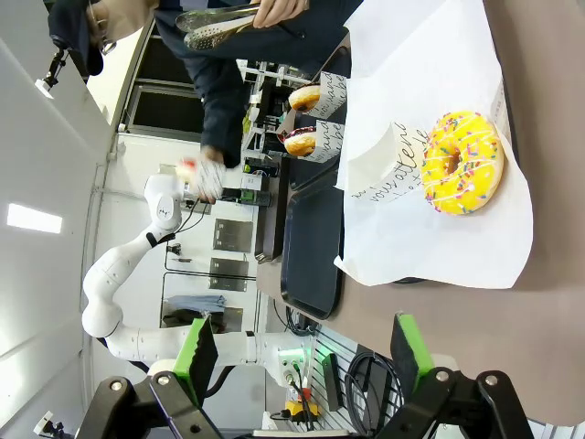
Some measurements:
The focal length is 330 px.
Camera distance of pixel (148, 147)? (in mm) roughly 2645 millimetres
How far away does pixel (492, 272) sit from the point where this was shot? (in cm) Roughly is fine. roughly 21 centimetres
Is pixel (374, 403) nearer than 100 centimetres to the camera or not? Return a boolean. true
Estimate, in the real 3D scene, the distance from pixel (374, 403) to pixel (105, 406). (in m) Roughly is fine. roughly 0.59 metres
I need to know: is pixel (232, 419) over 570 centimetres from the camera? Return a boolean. false
